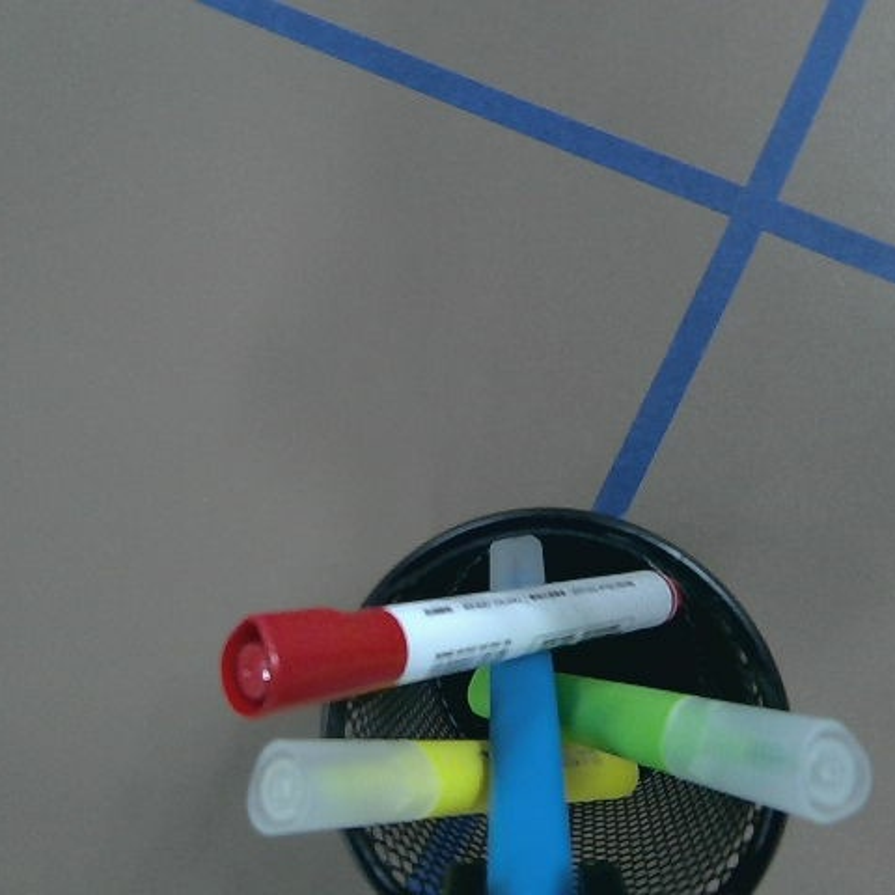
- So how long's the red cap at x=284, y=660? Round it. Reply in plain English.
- The estimated length of the red cap at x=284, y=660 is 1 in.
